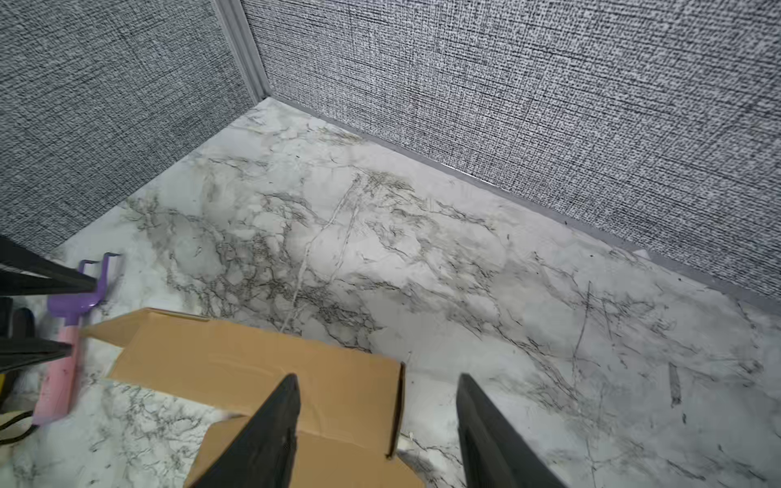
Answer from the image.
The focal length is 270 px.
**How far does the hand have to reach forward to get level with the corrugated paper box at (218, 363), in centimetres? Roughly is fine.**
Roughly 7cm.

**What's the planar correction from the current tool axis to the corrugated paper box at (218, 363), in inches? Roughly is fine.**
Move the gripper 4in to the left and 3in down.

